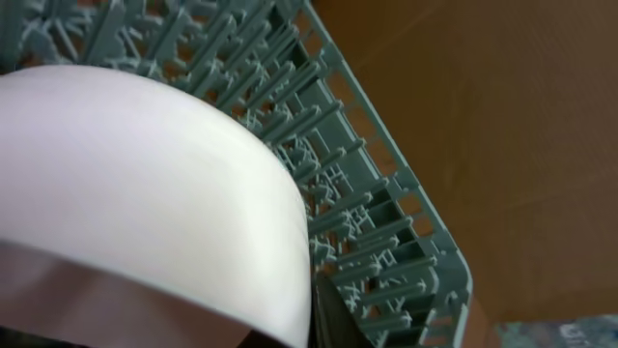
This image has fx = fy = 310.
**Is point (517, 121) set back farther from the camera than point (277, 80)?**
Yes

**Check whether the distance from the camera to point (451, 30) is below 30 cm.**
No

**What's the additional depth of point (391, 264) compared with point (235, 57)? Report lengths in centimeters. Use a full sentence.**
How much farther point (391, 264) is than point (235, 57) from the camera: 6.1 cm.

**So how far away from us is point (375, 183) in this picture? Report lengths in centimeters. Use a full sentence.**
In this image, the depth of point (375, 183) is roughly 36.8 cm.

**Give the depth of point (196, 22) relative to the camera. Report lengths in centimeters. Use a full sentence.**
From the look of it, point (196, 22) is 36.2 cm from the camera.

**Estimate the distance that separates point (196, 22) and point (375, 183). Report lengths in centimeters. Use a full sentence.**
distance from point (196, 22) to point (375, 183) is roughly 28.0 cm

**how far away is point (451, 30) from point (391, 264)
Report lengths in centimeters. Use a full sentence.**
The estimated distance from point (451, 30) to point (391, 264) is 39.4 cm.

